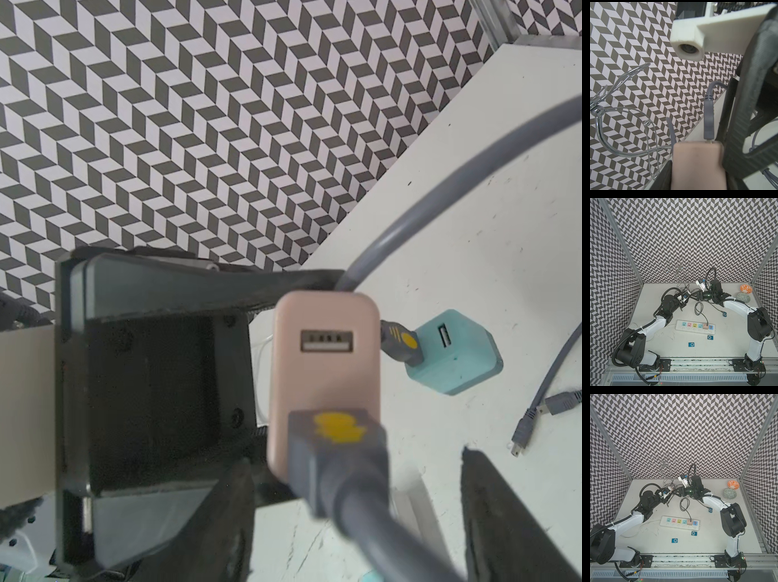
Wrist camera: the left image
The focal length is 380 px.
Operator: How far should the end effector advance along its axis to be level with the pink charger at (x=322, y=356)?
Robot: around 1.0 cm
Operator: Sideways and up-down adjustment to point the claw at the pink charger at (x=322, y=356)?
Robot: left 0.1 cm, up 2.6 cm
